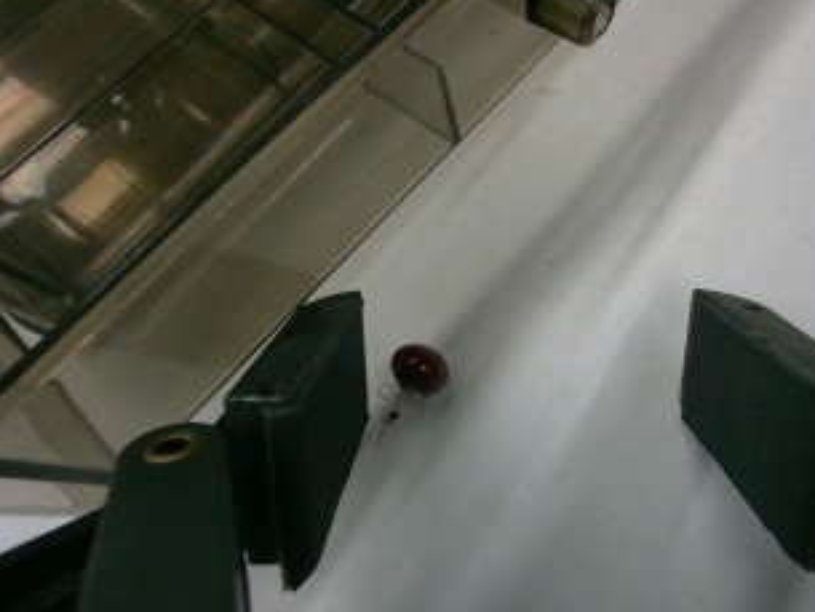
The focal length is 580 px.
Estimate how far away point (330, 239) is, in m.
0.135
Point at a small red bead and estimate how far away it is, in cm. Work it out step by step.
Pixel: (420, 372)
Edges: (391, 370), (447, 370)
Size in pixels = 447 - 391 = 56 px
Actual size: about 1.1 cm
Depth = focal length * actual size / size in pixels = 580 * 1.1 / 56 = 11.4 cm
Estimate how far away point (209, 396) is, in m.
0.113
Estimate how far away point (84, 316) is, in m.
0.060
